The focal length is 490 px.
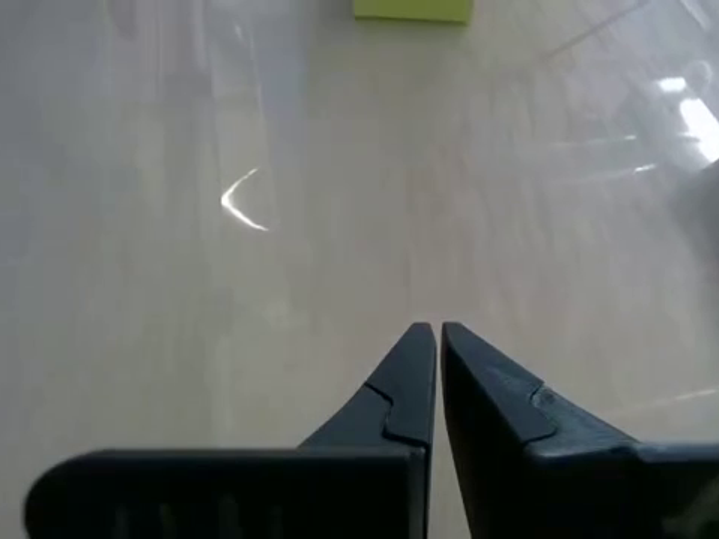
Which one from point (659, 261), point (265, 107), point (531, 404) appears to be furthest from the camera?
point (265, 107)

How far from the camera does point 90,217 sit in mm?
182

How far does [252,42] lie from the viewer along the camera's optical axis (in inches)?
9.07

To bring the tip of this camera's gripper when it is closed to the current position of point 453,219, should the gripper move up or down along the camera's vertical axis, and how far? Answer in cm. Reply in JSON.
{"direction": "up", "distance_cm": 3.7}

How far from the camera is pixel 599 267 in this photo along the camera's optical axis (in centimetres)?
17.9

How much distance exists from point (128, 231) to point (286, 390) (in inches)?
3.24

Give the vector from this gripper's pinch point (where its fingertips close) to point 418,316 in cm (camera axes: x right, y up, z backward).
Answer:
(0.1, 0.1, -6.0)

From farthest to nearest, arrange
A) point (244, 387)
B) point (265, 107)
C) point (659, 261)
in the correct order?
1. point (265, 107)
2. point (659, 261)
3. point (244, 387)

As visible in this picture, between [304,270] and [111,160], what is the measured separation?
89 millimetres

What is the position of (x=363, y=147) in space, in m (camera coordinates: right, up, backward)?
(0.002, 0.050, -0.202)

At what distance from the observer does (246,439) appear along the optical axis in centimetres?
14.8

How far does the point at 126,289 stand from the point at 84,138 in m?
0.072

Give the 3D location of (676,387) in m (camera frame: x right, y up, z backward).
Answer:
(0.109, -0.041, -0.159)

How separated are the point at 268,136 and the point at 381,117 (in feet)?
0.158

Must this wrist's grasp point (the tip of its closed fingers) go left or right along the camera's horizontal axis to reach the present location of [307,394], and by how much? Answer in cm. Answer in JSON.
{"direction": "left", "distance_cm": 3.6}

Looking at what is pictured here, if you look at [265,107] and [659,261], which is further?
[265,107]

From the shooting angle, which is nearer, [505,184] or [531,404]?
[531,404]

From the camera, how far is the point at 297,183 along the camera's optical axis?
0.192 m

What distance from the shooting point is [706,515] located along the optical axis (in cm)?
3.4

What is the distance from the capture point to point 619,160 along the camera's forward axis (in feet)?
0.666

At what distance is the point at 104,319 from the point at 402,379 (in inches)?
4.93

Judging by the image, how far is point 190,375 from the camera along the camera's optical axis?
0.157 metres

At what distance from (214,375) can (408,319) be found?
6.5 cm

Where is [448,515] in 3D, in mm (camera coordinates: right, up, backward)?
(26, -71, -140)

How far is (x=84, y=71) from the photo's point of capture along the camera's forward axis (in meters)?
0.218

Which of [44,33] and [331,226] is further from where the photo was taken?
[44,33]

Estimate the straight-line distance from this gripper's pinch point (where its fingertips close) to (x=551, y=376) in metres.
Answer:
0.070
